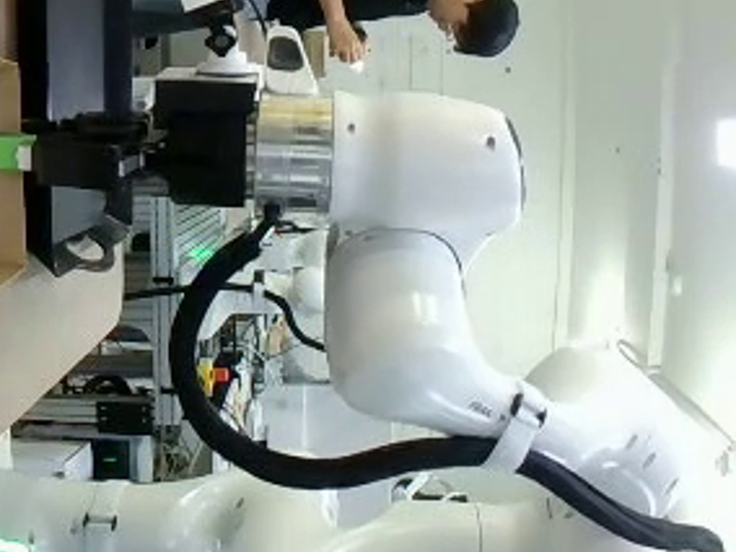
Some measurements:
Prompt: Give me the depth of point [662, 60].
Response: 4.21 m

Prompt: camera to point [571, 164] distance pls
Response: 4.97 m

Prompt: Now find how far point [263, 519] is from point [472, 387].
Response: 0.37 m

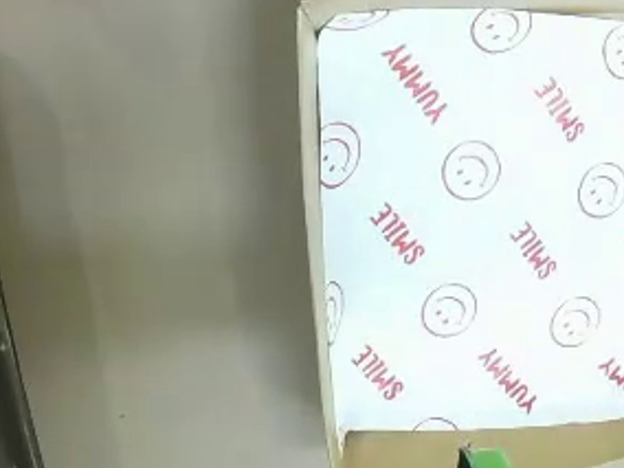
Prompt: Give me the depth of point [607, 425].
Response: 0.25 m

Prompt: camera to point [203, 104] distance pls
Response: 0.21 m

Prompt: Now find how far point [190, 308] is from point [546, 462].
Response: 0.12 m

